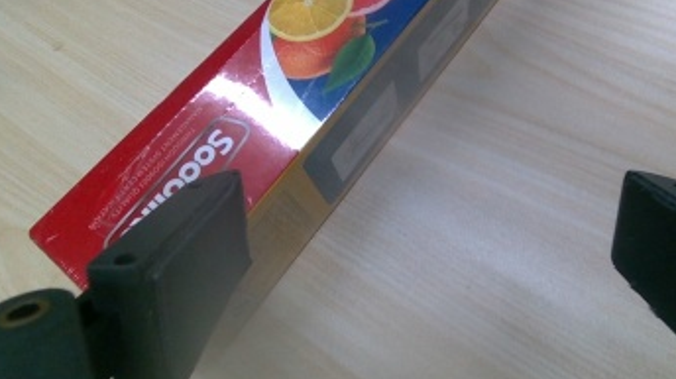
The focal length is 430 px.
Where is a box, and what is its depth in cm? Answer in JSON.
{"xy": [285, 110], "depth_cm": 12.7}
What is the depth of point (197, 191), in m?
0.083
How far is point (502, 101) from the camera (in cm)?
18.3
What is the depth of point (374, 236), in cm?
16.3
